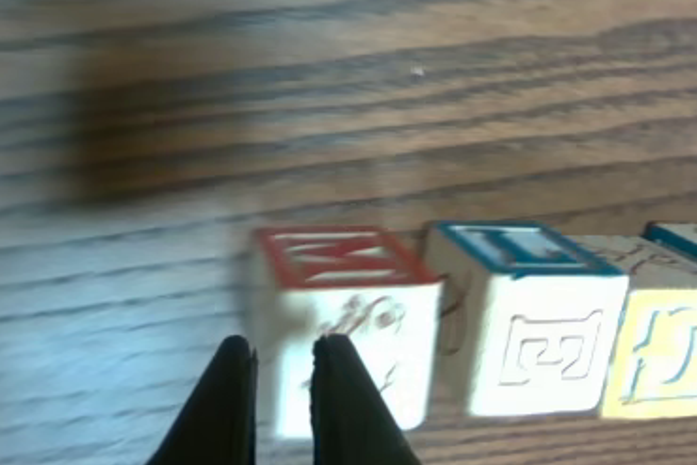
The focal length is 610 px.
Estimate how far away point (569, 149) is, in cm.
14.4
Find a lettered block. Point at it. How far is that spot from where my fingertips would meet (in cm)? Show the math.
Where the fingertips would meet: at (270, 370), depth ≈ 9.5 cm
Lettered block: at (679, 322), depth ≈ 12.4 cm
Forward = object depth − fingertip depth = 12.4 − 9.5 = 2.9 cm
Right of the fingertips ≈ 8.3 cm
Down from the fingertips ≈ 0.1 cm
Distance = √(forward² + right² + down²) = √(2.9² + 8.3² + 0.1²) = 8.8 cm
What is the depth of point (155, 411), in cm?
13.9
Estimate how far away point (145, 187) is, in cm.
12.6
